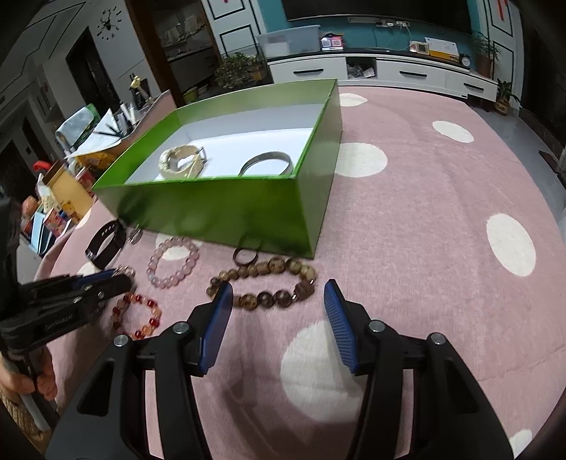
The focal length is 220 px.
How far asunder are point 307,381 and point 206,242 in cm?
14.3

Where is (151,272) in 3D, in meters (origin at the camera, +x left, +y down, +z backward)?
(0.124, 0.041, -0.181)

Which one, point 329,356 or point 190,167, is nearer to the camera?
point 329,356

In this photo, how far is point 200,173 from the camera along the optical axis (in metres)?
0.271

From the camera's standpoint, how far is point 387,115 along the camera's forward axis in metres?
0.274

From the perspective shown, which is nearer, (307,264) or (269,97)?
(307,264)

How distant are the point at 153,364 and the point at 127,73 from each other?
3196mm

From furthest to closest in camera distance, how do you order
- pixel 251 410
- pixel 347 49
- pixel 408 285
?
pixel 347 49 → pixel 408 285 → pixel 251 410

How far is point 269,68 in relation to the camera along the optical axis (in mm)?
1376

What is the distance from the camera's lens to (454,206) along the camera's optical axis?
0.496ft

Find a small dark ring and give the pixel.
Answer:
[235,257]

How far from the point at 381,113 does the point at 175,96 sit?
2.804 m

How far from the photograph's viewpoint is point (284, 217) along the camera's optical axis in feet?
0.419

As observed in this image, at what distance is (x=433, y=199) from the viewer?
0.162 m

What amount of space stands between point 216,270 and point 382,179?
0.173m

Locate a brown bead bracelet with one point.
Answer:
[264, 299]

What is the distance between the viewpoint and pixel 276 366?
11.4cm

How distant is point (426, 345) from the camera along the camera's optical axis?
0.063m

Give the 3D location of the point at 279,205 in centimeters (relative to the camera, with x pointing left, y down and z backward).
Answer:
(0.0, -1.3, -12.0)

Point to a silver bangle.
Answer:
(267, 164)
